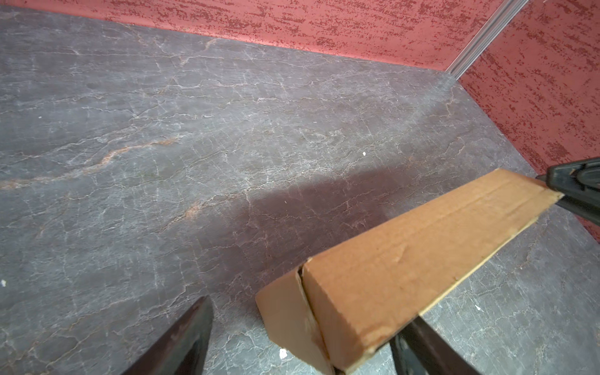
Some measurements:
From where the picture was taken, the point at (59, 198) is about 20.8 centimetres away.
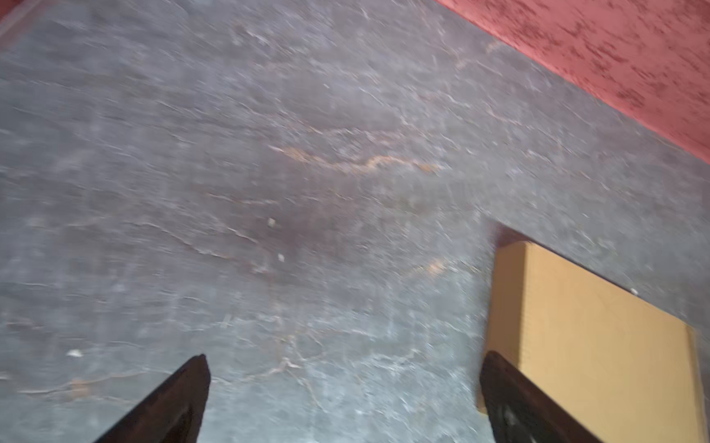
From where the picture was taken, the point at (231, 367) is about 19.5 centimetres away.
